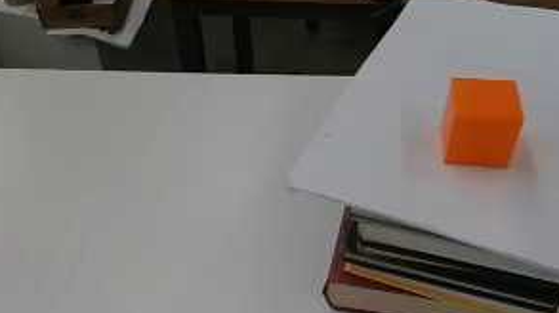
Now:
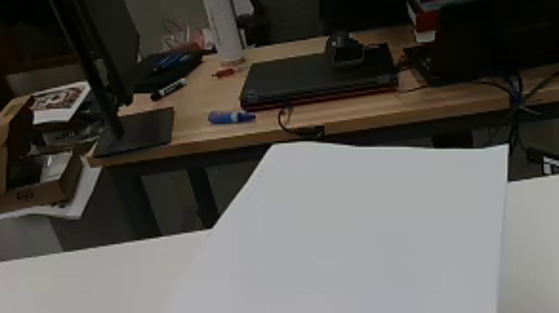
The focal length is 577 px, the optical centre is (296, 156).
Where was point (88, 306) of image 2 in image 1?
[180, 125]
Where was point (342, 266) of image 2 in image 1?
hidden
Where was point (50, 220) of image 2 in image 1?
[97, 45]
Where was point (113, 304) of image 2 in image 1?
[205, 127]
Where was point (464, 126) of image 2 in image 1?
hidden
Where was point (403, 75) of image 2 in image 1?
out of view
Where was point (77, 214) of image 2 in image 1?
[126, 44]
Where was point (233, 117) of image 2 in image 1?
out of view
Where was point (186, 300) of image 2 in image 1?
[350, 121]
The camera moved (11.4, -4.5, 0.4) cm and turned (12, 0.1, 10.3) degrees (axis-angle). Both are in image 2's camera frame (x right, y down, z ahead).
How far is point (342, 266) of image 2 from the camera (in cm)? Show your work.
In image 1: hidden, so can't triangulate
Depth ≈ 39.3 cm
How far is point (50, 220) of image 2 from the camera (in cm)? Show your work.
In image 1: (97, 45)
Lens distortion: small
Corrected for the turn = (97, 45) rotated by (-12, -0.1, -10.3) degrees = (92, 203)
Disparity in x = 92 - 50 = 42 px
Pixels from centre = 92 - 296 = -204 px
Depth = (focal length * move right - pixels from centre * move ahead) / disparity = (577 * 11.4 - (-204) * 0.4) / 42 = (6577.8 - (-81.6)) / 42 = 6659.4 / 42 = 158.6 cm
